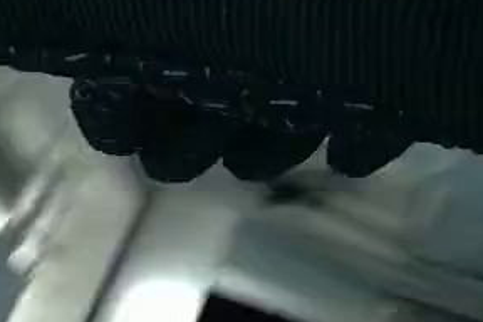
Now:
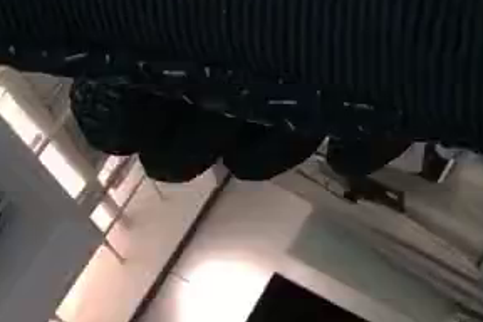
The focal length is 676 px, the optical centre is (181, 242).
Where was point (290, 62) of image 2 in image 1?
on the gripper
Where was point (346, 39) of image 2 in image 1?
on the gripper
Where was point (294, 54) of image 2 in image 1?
on the gripper
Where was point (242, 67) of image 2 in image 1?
on the gripper
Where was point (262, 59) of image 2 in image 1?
on the gripper
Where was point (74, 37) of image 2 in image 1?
on the gripper
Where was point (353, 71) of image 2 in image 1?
on the gripper
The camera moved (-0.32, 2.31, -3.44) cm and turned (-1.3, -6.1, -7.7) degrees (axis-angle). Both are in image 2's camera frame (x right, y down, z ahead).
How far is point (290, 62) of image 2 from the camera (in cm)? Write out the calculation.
In image 1: it moves with the camera, so can't triangulate
Depth ≈ 6.4 cm
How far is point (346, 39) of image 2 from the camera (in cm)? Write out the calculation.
In image 1: it moves with the camera, so can't triangulate
Depth ≈ 6.1 cm
